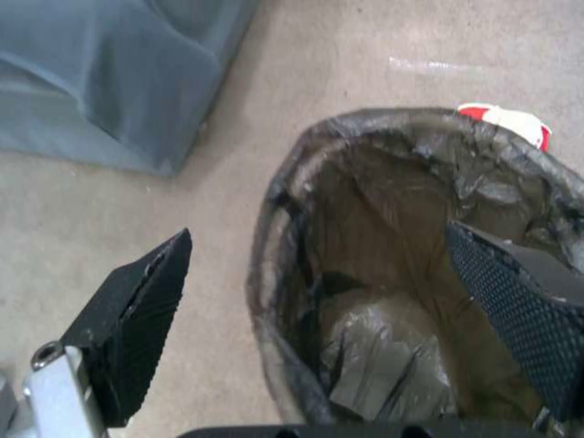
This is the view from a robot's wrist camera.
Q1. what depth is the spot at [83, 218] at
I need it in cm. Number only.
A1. 59.9

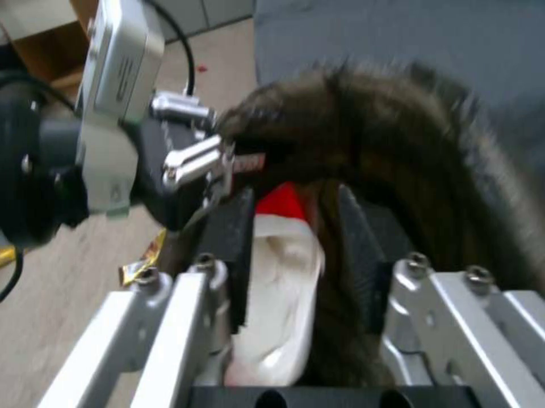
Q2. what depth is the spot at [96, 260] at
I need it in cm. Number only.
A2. 79.2

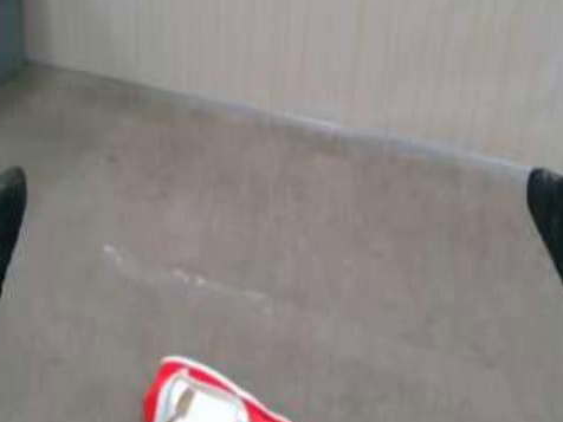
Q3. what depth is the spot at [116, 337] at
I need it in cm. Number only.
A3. 66.7

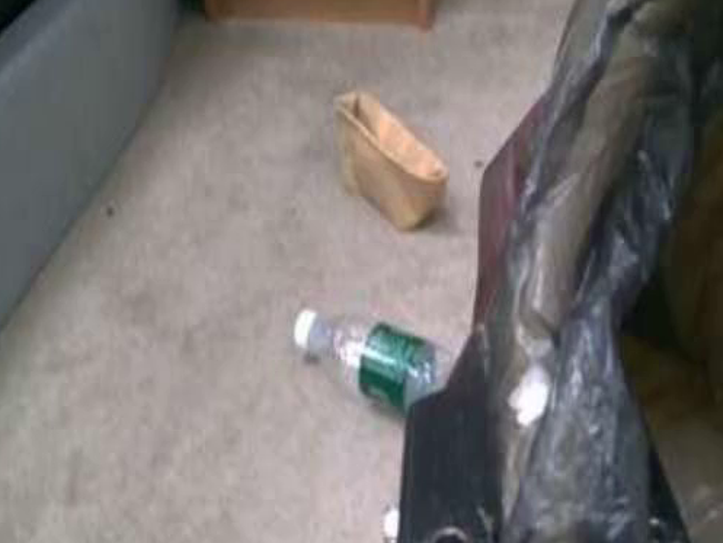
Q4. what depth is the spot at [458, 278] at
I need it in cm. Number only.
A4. 81.2

